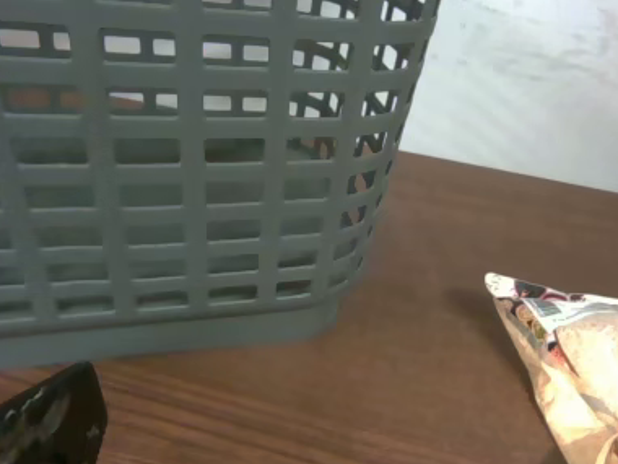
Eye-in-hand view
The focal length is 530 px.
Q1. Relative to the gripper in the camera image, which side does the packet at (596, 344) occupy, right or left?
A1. Right.

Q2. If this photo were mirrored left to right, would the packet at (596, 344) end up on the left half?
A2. Yes.

